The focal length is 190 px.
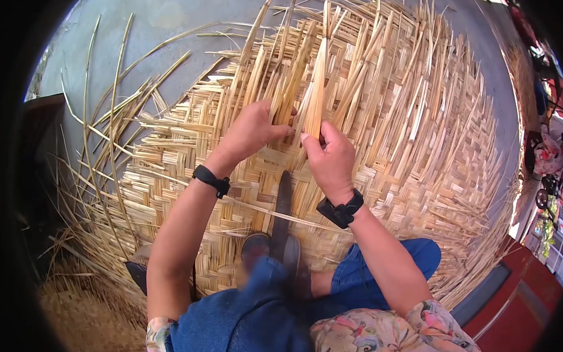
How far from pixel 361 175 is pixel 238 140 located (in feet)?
0.95

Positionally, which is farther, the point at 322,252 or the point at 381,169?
the point at 322,252

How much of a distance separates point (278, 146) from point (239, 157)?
0.324ft

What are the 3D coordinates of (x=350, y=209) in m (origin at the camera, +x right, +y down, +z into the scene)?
(0.108, 0.053, 0.279)

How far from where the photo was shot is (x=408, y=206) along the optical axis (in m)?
0.45

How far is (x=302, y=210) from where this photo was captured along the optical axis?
42.3cm

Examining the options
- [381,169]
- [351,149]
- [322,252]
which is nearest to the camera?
[351,149]

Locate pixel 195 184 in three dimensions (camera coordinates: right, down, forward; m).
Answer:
(-0.125, 0.012, 0.251)

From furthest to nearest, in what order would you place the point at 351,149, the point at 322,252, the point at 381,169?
1. the point at 322,252
2. the point at 381,169
3. the point at 351,149

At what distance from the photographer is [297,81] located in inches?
11.08

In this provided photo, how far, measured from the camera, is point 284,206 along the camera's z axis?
404 mm

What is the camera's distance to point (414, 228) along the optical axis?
477 mm

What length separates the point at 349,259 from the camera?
0.45m

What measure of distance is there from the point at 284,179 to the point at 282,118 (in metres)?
0.13

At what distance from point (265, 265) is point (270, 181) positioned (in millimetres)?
173

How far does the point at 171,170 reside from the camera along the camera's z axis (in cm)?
37.4

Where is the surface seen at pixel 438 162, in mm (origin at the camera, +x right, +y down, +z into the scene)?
(449, -47, 399)

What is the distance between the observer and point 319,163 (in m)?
0.28

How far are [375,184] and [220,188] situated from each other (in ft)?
1.16

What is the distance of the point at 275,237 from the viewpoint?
16.38 inches

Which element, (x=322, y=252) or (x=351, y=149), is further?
(x=322, y=252)

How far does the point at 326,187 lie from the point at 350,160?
2.34 inches
